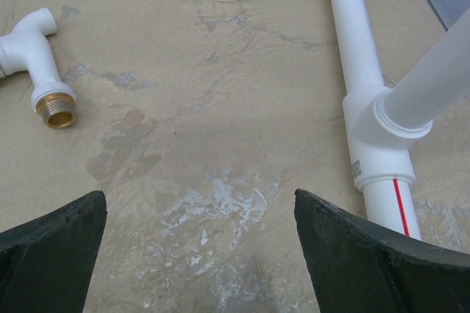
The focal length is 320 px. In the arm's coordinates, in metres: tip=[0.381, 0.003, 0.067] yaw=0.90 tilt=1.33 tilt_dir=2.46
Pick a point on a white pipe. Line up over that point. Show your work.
White pipe: at (466, 57)
Where the gripper would land: (199, 227)
Offset right in the image ≈ 0.111 m
Offset up in the image ≈ 0.045 m
Image right, in the arm's axes = (cos(yaw), sin(yaw)) = (cos(0.90), sin(0.90)) = (0.622, 0.783)
Image up, in the arm's axes = (-sin(yaw), cos(yaw)) = (-0.783, 0.622)
Move = offset right · image right + offset up · image up = 0.111 · (0.622, 0.783) + 0.045 · (-0.783, 0.622) = (0.034, 0.115) m
Goal = tip + move = (0.381, 0.003) + (0.034, 0.115) = (0.415, 0.118) m
Distance to move = √(0.034² + 0.115²) = 0.120 m
Already lined up (within 0.02 m)? 0.120 ≥ 0.02, so no
